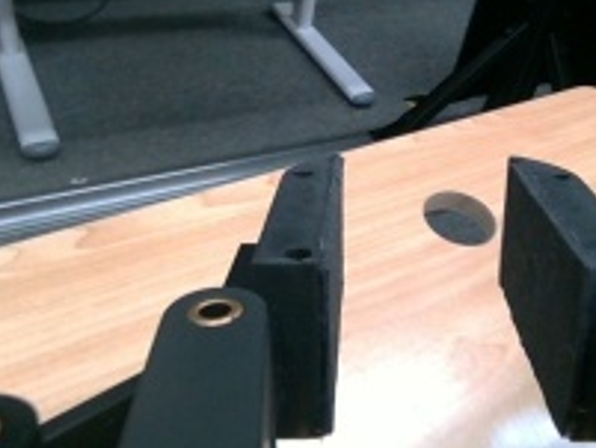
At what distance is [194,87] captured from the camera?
5.097 ft

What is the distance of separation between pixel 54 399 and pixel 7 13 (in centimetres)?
134.1

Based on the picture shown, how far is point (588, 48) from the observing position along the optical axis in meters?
1.26

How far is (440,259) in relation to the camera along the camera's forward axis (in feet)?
1.28

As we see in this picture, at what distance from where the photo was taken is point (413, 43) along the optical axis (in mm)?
1884

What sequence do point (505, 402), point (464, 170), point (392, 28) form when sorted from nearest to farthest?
point (505, 402), point (464, 170), point (392, 28)

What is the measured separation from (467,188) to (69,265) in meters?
0.26

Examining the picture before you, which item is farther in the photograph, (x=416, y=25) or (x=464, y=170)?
(x=416, y=25)

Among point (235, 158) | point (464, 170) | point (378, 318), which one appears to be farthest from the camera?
point (235, 158)

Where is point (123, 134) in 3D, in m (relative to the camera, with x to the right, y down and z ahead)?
(-0.366, -0.191, 1.397)

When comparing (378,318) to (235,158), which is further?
(235,158)

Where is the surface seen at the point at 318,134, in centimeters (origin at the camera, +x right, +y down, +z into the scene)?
(5.1, -20.8, 149.2)

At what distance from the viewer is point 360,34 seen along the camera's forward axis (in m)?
1.88

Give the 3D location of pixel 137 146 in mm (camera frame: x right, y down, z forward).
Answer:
(-329, -163, 1374)

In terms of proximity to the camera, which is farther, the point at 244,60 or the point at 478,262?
the point at 244,60

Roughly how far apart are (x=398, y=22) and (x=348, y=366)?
5.908 feet

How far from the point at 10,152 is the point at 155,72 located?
15.93 inches

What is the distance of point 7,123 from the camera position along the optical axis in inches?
54.14

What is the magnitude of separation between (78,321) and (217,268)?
0.07 meters

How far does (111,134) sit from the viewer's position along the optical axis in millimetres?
1393

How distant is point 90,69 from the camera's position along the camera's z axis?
1.55m

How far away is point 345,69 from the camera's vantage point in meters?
1.65

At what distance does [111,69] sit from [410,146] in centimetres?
125.3
